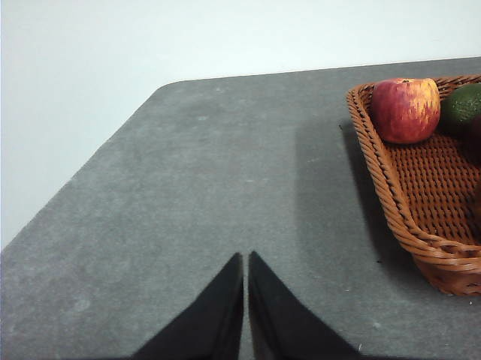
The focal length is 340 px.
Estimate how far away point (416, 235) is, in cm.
20.0
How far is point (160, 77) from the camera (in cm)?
72.9
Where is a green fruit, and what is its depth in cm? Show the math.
Location: (460, 108)
Endpoints: (459, 87), (459, 136)
Size in pixels = 136 - 87 = 49 px
Real size: about 5.2 cm
Depth = focal length * real size / size in pixels = 340 * 5.2 / 49 = 36.1 cm
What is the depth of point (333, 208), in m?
0.321
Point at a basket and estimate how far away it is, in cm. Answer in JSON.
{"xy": [425, 180], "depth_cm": 32.4}
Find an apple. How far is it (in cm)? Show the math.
Location: (404, 104)
Endpoints: (405, 78), (405, 143)
Size in pixels = 143 - 78 = 65 px
Real size: about 6.7 cm
Depth = focal length * real size / size in pixels = 340 * 6.7 / 65 = 35.0 cm
